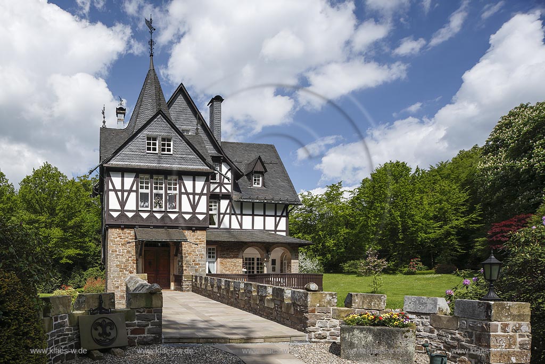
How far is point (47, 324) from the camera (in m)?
6.98
